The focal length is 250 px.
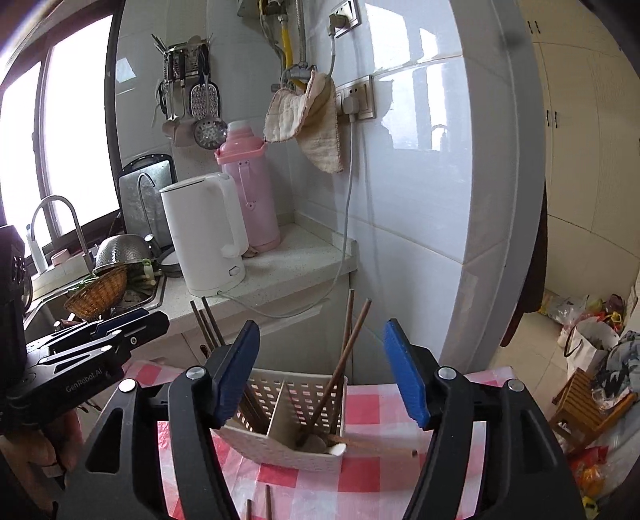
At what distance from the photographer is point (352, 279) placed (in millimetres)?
656

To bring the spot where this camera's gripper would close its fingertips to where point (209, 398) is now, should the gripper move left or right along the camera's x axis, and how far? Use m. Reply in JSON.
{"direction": "left", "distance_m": 0.038}

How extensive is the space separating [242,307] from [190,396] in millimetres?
462

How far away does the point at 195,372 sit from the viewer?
2.89 inches

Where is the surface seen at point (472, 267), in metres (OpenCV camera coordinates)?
(0.243, 0.004, 0.346)

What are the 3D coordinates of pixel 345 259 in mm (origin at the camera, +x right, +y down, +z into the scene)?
(59, -11, 592)

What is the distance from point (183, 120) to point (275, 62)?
0.369 meters

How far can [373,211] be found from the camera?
0.488m

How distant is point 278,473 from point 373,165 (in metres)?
0.546

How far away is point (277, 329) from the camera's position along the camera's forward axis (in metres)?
0.608

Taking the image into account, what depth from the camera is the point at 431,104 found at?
27.4cm

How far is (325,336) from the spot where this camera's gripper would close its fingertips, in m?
0.595

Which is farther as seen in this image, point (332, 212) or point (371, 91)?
point (332, 212)

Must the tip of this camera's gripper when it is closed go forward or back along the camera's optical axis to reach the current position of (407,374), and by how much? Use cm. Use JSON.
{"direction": "back", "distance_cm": 4.5}

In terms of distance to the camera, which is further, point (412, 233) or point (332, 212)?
point (332, 212)

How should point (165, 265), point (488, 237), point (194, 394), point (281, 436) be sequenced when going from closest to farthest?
point (194, 394) → point (281, 436) → point (488, 237) → point (165, 265)

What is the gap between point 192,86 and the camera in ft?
1.732

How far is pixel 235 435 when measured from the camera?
0.203 m

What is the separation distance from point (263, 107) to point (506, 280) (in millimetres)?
858

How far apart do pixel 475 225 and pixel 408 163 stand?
147 millimetres

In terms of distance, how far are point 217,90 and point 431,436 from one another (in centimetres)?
99.7

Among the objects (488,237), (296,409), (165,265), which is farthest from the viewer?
(165,265)

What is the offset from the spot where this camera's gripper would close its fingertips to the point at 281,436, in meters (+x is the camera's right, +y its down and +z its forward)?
(-0.046, 0.159, 0.100)

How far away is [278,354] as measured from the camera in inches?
25.19

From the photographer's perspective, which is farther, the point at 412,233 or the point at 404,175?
the point at 412,233

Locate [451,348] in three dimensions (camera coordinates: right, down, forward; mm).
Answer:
(262, 169, 431)

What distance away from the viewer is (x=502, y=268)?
0.426 metres
